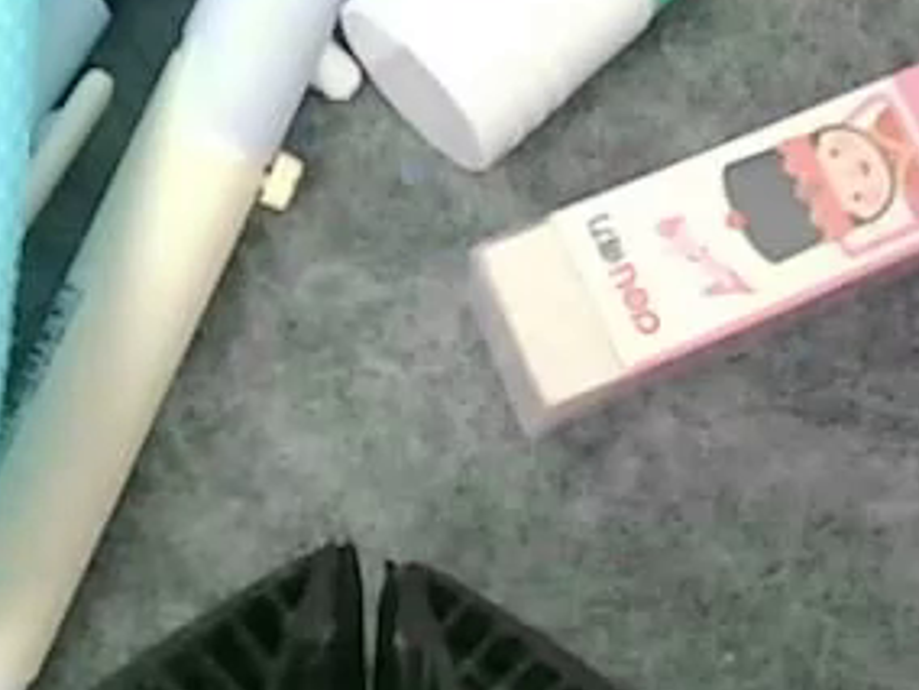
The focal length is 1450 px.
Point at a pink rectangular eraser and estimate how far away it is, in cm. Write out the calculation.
Location: (642, 276)
Opposite edges: (752, 134), (825, 296)
Apparent size = sqrt((825 - 752)^2 + (296 - 134)^2) = 178 px
True size: about 1.6 cm
Distance from the camera = focal length * true size / apparent size = 1450 * 1.6 / 178 = 13.0 cm
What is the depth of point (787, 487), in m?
0.14
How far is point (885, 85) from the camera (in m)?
0.13
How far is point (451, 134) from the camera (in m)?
0.14
